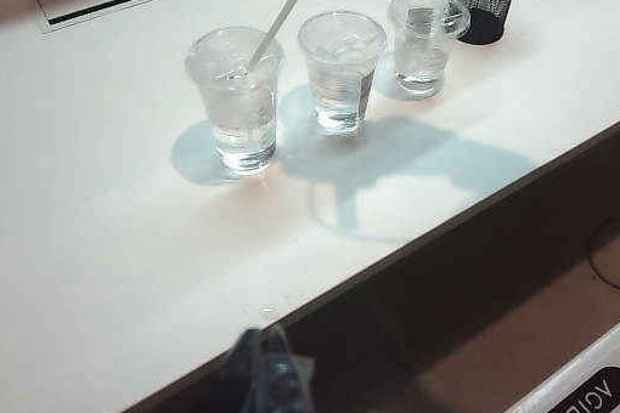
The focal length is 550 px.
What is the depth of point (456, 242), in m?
1.580
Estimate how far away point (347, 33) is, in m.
0.606
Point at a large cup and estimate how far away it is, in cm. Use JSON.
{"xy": [237, 94], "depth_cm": 52.1}
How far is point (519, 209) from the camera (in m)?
1.665
